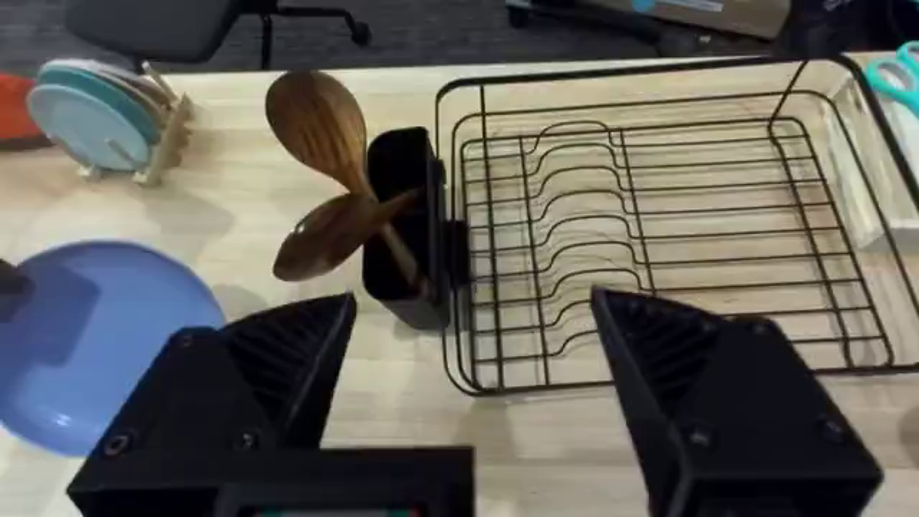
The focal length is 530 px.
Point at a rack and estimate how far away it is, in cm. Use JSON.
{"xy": [655, 188], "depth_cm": 54.9}
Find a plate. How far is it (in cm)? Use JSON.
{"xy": [78, 121], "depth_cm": 54.0}
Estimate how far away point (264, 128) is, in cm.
62.0
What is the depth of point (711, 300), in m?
0.49
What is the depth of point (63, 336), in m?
0.39
